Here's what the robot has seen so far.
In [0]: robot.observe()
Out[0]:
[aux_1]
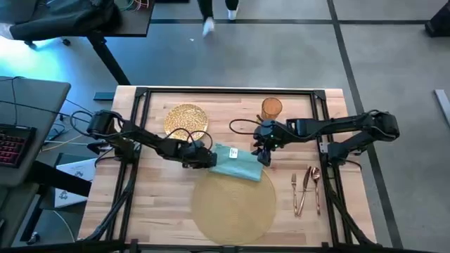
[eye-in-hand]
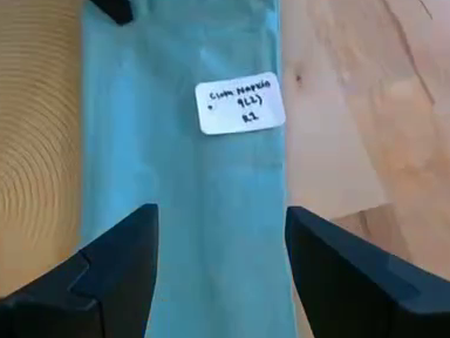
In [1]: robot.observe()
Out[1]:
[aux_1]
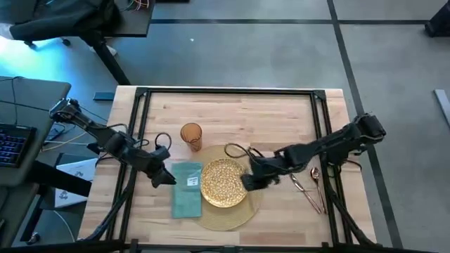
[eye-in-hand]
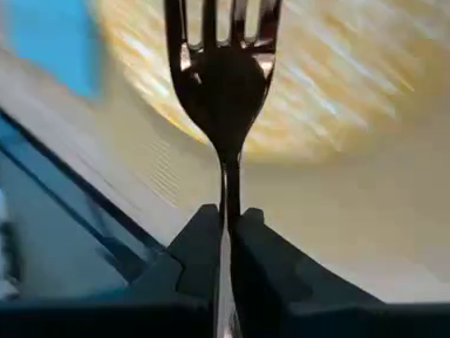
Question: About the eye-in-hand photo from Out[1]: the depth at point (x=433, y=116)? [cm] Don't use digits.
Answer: eighteen centimetres

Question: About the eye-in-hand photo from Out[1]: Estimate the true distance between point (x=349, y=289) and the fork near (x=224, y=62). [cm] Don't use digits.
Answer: six centimetres

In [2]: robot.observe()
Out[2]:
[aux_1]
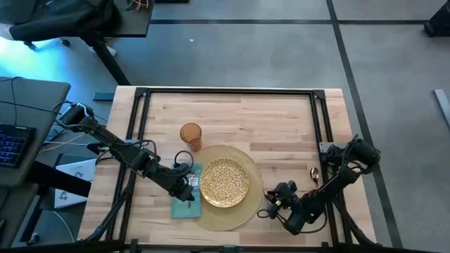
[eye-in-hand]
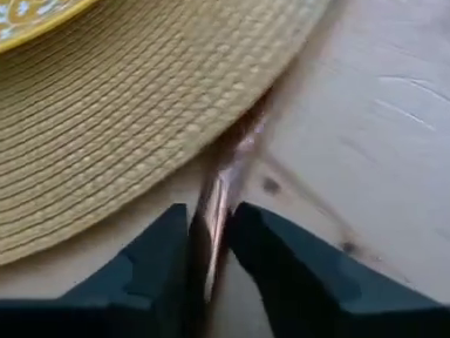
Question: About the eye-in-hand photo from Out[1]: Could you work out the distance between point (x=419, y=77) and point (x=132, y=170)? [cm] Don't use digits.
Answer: twenty-four centimetres

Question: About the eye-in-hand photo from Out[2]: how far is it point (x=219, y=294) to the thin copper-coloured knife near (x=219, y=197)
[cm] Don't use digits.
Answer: two centimetres

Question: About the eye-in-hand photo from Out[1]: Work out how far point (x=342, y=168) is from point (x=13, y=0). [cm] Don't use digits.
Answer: thirty-two centimetres

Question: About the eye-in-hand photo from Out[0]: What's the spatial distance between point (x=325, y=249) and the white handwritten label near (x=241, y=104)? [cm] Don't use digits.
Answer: sixteen centimetres

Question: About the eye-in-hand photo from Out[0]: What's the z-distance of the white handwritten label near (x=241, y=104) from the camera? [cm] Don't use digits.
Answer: twenty-four centimetres

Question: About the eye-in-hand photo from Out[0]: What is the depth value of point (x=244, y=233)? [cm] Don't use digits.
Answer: twenty-two centimetres

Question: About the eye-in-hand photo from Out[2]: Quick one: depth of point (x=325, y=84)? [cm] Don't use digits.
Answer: ten centimetres

